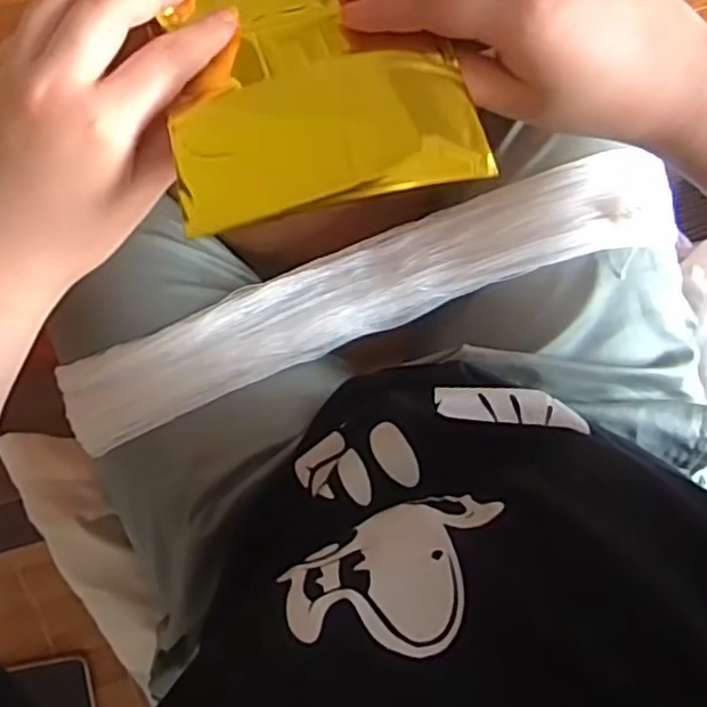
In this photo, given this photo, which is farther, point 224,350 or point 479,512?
point 224,350

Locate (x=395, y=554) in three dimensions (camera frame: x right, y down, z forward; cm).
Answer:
(2.1, 10.0, 36.2)

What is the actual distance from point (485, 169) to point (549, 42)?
53mm

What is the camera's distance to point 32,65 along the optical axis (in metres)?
0.280

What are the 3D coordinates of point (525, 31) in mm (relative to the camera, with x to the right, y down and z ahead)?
(66, -123, 278)

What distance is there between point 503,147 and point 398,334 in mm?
173

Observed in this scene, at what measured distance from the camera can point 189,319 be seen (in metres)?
0.545

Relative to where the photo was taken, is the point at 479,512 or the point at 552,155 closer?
the point at 479,512

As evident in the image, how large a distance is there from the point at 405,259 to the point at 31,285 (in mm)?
310

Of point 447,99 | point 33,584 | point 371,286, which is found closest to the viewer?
point 447,99

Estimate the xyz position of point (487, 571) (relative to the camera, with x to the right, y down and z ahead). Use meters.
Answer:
(0.062, 0.101, 0.336)

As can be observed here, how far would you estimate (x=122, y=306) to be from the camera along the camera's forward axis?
57.4 centimetres

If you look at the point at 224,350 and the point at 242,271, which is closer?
the point at 224,350

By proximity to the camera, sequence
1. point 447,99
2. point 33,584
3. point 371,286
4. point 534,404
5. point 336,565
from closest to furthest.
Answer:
point 447,99 < point 336,565 < point 534,404 < point 371,286 < point 33,584

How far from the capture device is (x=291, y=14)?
32.5cm

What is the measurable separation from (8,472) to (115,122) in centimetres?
46.3

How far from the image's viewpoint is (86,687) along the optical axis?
695 mm

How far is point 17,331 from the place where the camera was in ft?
1.044

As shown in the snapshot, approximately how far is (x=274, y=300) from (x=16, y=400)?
267 millimetres

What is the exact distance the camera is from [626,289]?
0.534 metres

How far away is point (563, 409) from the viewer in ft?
1.621

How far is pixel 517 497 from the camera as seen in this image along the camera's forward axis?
1.211ft

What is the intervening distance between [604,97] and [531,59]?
0.112 ft
